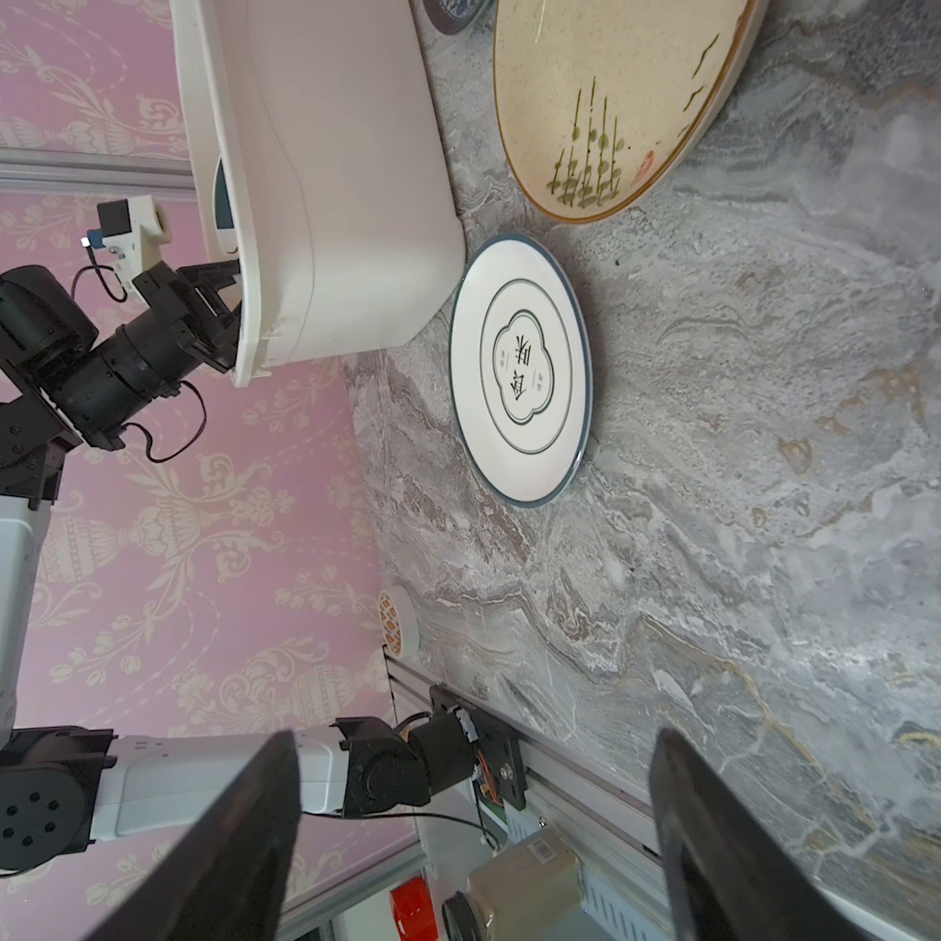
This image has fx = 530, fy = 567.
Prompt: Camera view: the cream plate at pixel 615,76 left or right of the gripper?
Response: right

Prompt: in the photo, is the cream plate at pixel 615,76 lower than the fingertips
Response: no

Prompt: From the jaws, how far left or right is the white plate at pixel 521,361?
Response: 0.04 m to the right

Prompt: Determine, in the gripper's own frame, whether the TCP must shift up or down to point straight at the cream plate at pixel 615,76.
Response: up

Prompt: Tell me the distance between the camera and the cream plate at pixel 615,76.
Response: ~0.27 m

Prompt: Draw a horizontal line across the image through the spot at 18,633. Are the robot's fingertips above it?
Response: no

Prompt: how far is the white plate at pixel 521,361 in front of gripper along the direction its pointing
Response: ~0.32 m

